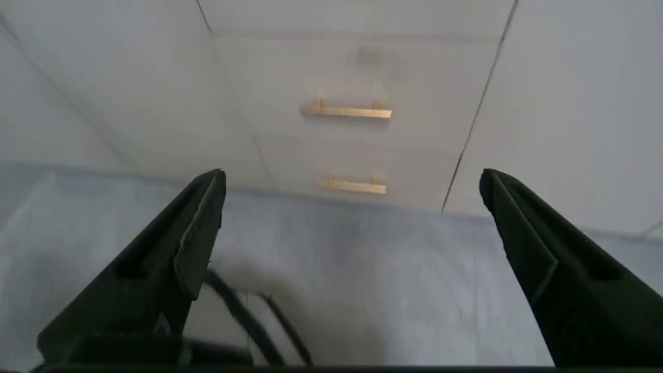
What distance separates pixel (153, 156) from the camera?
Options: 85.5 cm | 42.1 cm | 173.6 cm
85.5 cm
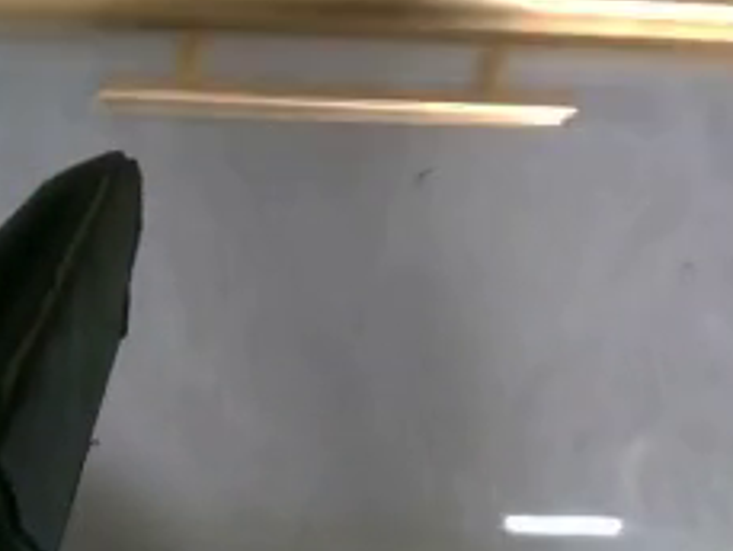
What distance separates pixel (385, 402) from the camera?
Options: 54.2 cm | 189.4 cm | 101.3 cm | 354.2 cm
54.2 cm
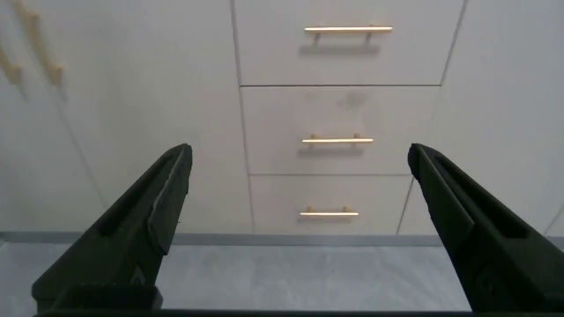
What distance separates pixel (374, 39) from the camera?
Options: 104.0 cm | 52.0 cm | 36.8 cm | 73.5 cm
52.0 cm
